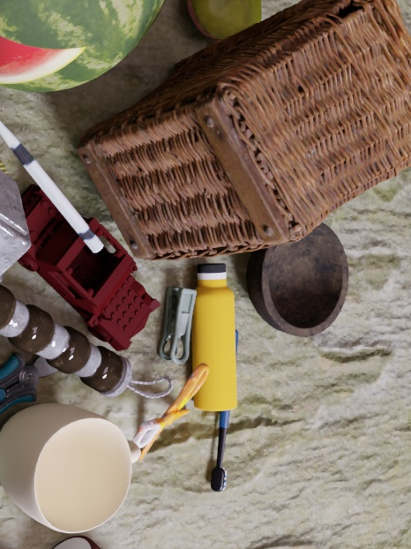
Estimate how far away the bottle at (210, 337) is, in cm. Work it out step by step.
Edges: (211, 263), (214, 412)
True size across the line of sight ~ 14.8 cm
Apparent size = sqrt((214 - 211)**2 + (412 - 263)**2) = 149 px
Focal length ~ 810 px
Depth = focal length * true size / apparent size = 810 * 14.8 / 149 = 80.5 cm
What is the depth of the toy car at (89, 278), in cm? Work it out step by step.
Edges: (21, 195), (148, 319)
True size across the line of sight ~ 15.9 cm
Apparent size = sqrt((148 - 21)**2 + (319 - 195)**2) = 177 px
Depth = focal length * true size / apparent size = 810 * 15.9 / 177 = 72.8 cm
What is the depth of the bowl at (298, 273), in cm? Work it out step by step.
Edges: (318, 225), (317, 334)
True size across the line of sight ~ 11.4 cm
Apparent size = sqrt((318 - 317)**2 + (334 - 225)**2) = 109 px
Depth = focal length * true size / apparent size = 810 * 11.4 / 109 = 84.7 cm
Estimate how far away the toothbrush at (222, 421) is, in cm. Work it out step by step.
Edges: (234, 331), (220, 491)
True size across the line of sight ~ 16.6 cm
Apparent size = sqrt((234 - 220)**2 + (491 - 331)**2) = 161 px
Depth = focal length * true size / apparent size = 810 * 16.6 / 161 = 83.5 cm
